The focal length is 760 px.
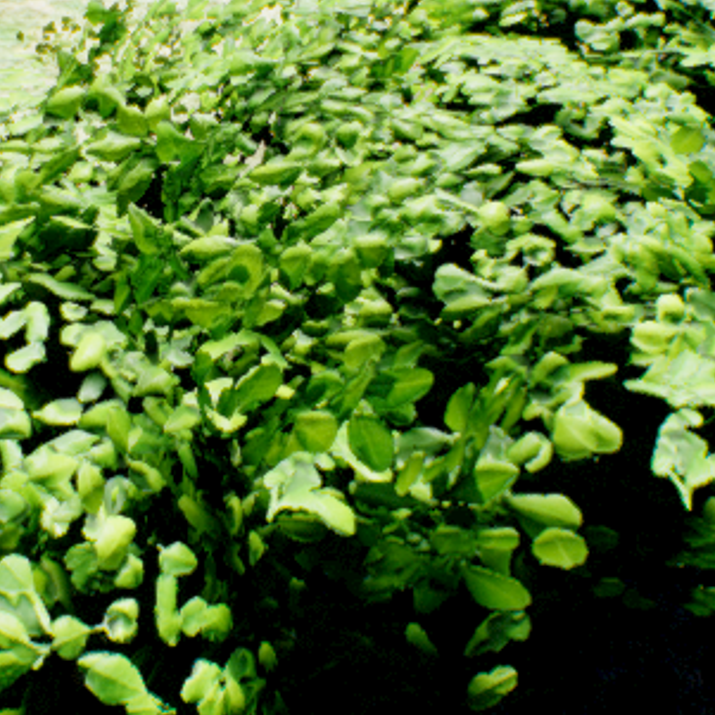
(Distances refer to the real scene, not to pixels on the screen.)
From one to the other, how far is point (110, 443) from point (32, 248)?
1.60 feet

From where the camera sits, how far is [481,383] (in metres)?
1.62

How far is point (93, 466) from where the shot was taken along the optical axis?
3.83 feet

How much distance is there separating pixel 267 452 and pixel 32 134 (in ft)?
4.31

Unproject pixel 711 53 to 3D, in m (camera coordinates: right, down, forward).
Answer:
(1.16, -1.04, 2.68)

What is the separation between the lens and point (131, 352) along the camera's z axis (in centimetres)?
139

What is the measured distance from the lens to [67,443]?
49.4 inches

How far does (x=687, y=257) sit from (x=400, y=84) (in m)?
1.23

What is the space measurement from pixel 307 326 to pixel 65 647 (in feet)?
2.39

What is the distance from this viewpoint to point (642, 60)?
2.78m

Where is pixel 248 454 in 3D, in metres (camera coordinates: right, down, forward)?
(-0.19, 0.16, 1.32)

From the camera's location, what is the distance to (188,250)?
148 cm

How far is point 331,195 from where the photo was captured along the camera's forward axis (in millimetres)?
2060

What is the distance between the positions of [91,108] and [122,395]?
2.06ft

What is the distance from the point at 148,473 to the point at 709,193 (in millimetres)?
1439

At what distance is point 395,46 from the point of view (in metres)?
2.32

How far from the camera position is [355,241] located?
156cm

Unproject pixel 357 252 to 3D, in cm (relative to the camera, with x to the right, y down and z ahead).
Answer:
(-1, -22, 156)
